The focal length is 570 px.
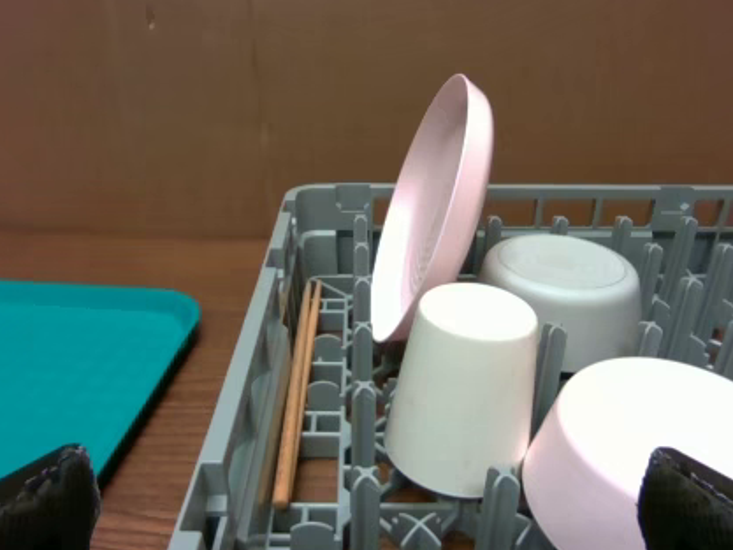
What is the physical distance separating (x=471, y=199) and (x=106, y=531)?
0.844ft

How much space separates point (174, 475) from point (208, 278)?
0.255 meters

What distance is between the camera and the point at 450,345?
0.831 feet

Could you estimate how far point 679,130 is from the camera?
1.835 feet

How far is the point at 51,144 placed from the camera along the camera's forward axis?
0.619 m

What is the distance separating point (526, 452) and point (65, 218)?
596 mm

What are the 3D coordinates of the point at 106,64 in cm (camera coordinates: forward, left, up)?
(57.1, 26.3, 21.3)

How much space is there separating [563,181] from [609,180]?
46 mm

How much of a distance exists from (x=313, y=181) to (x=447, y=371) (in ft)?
1.288

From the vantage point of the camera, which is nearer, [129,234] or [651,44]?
[651,44]

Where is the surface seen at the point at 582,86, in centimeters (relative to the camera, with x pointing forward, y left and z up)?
(54.8, -20.9, 18.2)

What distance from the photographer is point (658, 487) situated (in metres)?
0.090

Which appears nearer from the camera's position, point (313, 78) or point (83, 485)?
point (83, 485)

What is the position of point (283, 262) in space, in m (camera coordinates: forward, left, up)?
(0.369, 0.053, 0.008)

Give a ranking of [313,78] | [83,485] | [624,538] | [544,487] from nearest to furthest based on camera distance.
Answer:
1. [83,485]
2. [624,538]
3. [544,487]
4. [313,78]

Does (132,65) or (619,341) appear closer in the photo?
(619,341)

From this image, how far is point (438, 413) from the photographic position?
26.1cm

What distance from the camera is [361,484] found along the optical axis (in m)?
0.207

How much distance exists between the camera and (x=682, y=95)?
21.44 inches

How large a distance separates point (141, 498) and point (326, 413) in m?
0.113

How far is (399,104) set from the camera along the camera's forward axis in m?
0.565

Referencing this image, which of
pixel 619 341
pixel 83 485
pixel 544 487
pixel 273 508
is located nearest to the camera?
pixel 83 485

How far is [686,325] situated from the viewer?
1.323 ft
